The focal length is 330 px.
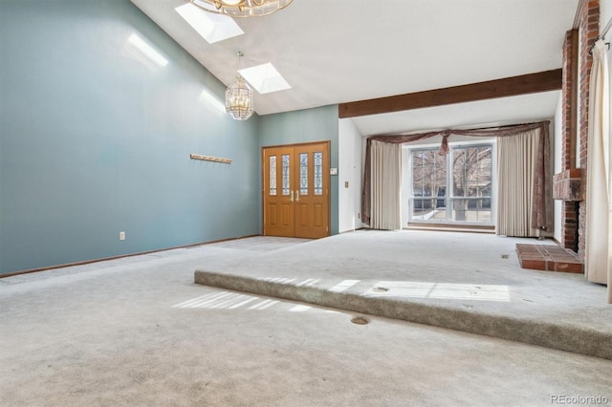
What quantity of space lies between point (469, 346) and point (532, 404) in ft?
1.84

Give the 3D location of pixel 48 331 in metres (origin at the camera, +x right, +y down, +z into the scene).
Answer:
(-1.74, 0.86, 2.26)

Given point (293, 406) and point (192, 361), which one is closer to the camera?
point (293, 406)

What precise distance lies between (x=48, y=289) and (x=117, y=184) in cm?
199

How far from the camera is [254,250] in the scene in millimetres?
5562

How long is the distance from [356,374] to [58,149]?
4.50 m

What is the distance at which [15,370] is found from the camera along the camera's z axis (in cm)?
174

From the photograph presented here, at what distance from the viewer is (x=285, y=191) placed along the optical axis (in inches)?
298

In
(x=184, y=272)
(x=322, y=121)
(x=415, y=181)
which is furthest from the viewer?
(x=415, y=181)

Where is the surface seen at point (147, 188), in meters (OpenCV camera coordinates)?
(-2.52, -0.24, 5.31)

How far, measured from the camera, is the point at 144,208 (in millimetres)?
5273

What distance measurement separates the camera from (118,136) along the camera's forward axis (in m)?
4.88

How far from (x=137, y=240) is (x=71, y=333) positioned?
3.15 m

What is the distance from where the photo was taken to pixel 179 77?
5852 millimetres

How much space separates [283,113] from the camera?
7.50 m

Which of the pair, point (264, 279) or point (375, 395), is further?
point (264, 279)

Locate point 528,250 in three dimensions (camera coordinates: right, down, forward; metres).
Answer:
(2.62, 0.56, 3.93)

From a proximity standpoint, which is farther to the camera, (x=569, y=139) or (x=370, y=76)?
(x=370, y=76)

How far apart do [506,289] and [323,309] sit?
1.48 m

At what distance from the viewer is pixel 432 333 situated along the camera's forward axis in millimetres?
2182

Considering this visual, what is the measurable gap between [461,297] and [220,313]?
1826 millimetres

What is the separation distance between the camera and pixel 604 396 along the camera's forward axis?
4.84 feet

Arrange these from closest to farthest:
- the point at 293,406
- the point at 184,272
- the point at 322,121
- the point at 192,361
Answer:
the point at 293,406 → the point at 192,361 → the point at 184,272 → the point at 322,121
